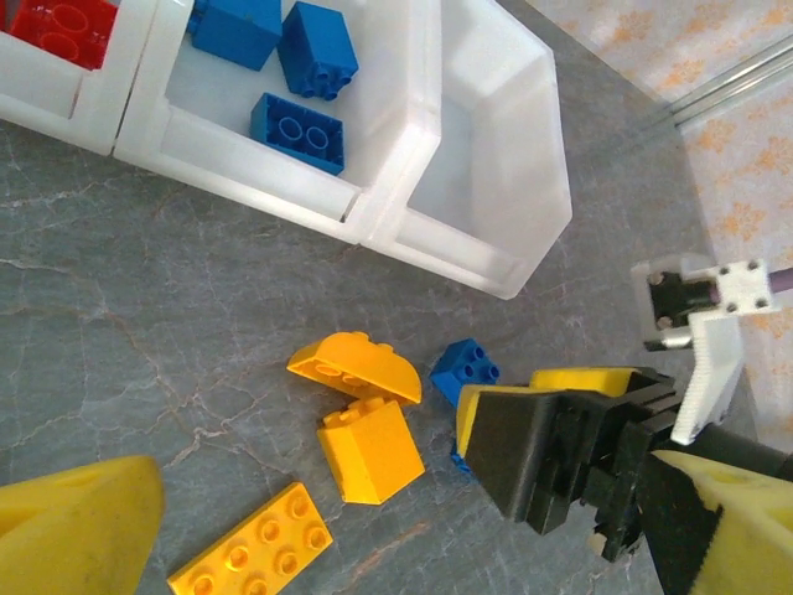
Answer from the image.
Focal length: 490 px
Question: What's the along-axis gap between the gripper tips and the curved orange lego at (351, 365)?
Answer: I'd say 12.5 centimetres.

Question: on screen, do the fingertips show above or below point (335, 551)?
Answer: The fingertips appear above point (335, 551) in the frame.

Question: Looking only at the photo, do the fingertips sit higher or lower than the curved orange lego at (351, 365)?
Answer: The fingertips are lower in the photo.

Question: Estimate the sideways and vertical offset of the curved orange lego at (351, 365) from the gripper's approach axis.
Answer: It's 2.2 centimetres to the left and 5.7 centimetres down in the gripper's frame.

